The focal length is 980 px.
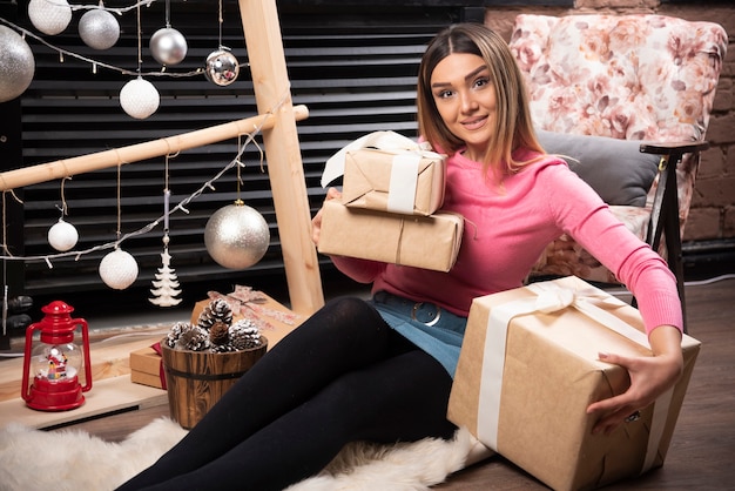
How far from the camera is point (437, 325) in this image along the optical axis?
2.09 meters

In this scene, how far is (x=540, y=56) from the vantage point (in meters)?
3.33

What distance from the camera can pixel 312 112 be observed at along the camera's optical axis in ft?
10.6

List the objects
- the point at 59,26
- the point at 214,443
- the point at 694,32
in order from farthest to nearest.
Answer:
the point at 694,32 → the point at 59,26 → the point at 214,443

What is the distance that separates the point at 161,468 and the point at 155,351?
2.61 feet

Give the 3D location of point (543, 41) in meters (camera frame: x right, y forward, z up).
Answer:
(0.60, 3.34, 0.69)

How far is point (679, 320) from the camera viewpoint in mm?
1777

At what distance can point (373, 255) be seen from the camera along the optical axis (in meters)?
2.00

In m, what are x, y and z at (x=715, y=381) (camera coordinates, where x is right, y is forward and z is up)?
(0.93, 2.63, -0.36)

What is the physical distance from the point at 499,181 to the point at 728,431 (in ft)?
2.74

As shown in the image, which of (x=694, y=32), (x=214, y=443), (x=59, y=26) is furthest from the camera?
(x=694, y=32)

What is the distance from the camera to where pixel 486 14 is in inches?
138

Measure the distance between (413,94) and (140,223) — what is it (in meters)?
1.03

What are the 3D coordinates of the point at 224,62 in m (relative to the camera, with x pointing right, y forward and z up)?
(-0.34, 2.37, 0.44)

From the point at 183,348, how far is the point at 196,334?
0.04 meters

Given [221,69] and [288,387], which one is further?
[221,69]

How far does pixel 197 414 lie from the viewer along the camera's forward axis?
2.16 meters

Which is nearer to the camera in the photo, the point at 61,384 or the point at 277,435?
the point at 277,435

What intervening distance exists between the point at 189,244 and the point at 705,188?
6.71 feet

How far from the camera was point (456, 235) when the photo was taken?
75.8 inches

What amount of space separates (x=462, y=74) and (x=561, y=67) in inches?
54.0

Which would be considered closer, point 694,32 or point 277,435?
point 277,435

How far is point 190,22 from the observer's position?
3.03 meters
